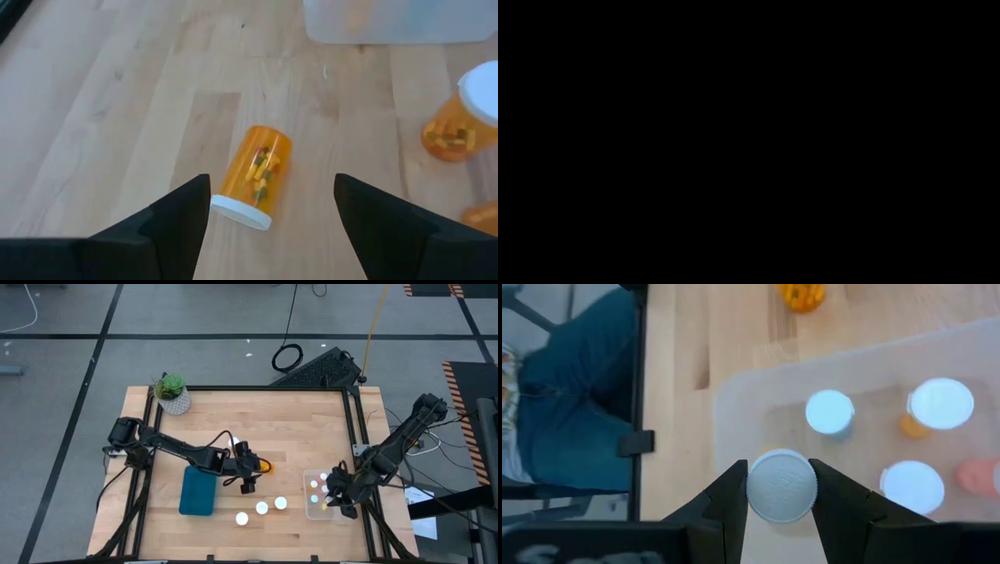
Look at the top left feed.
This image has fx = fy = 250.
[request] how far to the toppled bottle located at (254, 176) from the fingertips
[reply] About 0.069 m.
